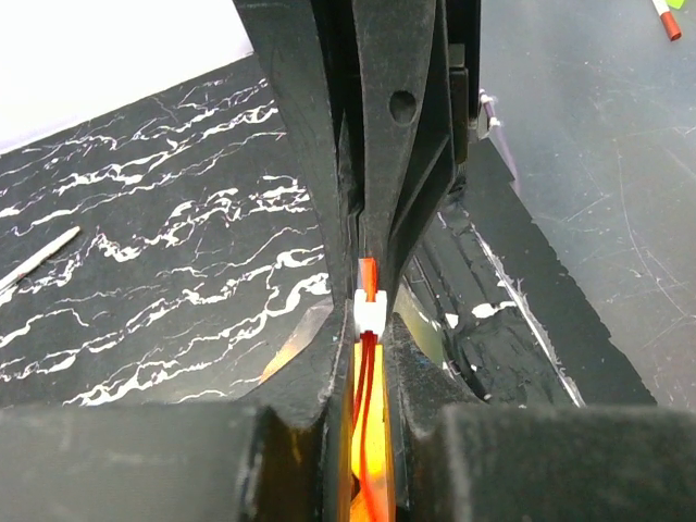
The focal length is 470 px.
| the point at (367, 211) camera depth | 0.144 m |
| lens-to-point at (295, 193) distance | 0.515 m |
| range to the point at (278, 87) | 0.136 m |
